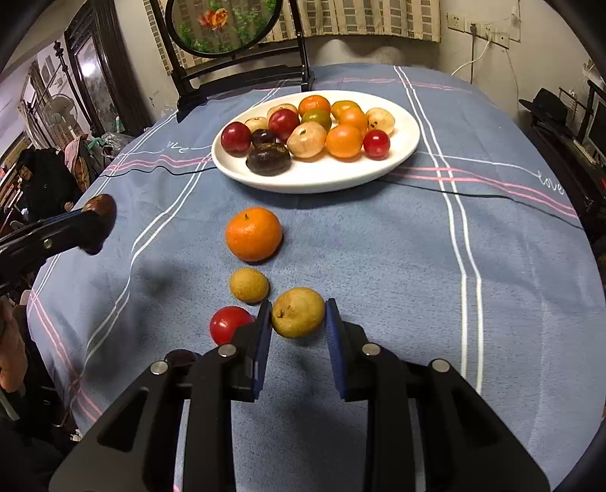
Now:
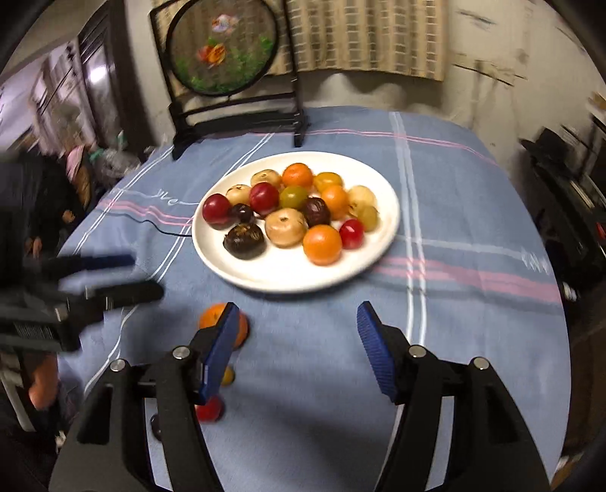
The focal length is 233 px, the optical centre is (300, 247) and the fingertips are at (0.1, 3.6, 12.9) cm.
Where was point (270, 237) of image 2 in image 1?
[295, 152]
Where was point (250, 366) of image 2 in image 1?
[288, 272]
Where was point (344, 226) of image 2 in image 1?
[369, 136]
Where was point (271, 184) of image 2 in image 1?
[290, 110]
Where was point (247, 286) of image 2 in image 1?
[278, 188]
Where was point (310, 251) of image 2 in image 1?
[337, 146]
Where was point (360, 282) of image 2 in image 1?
[394, 185]
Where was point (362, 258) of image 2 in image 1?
[393, 157]
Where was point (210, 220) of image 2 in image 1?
[230, 147]
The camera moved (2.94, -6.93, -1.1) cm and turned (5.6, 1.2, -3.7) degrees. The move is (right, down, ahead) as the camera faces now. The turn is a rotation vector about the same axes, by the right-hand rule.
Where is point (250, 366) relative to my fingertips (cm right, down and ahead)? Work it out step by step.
In image 1: (288, 272)
Lens distortion: too large to triangulate
Estimated depth ≈ 18.2 cm
Right of the camera ≈ -4.4 cm
Down from the camera ≈ 10.4 cm
From the fingertips = (right, down, depth) - fingertips = (-4.4, 10.4, 18.2) - (0.1, 3.6, 12.9) = (-4.5, 6.8, 5.3) cm
Between the fingers? no
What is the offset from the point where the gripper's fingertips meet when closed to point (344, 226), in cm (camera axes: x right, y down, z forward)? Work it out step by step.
In image 1: (369, 136)
Lens distortion: too large to triangulate
Estimated depth ≈ 23.7 cm
Right of the camera = (x - centre x) × depth / focal length = (344 - 300) × 23.7 / 233 = 4.5 cm
Down from the camera = (y - centre y) × depth / focal length = (226 - 247) × 23.7 / 233 = -2.1 cm
From the fingertips = (right, down, depth) - fingertips = (4.5, -2.1, 23.7) - (0.1, 3.6, 12.9) = (4.4, -5.7, 10.8) cm
Between the fingers? no
